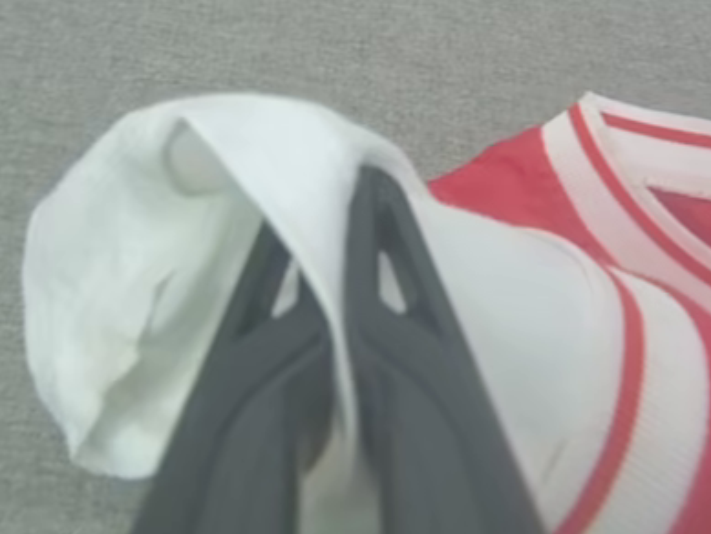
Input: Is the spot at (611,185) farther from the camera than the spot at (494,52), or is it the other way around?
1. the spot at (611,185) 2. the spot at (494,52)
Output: 2.
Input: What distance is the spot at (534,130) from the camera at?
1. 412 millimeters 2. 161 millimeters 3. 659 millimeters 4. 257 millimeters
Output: 4.
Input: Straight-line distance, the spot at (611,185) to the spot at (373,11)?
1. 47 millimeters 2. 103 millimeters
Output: 2.
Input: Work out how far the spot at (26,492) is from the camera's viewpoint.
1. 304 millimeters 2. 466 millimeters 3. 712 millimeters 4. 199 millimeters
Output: 4.
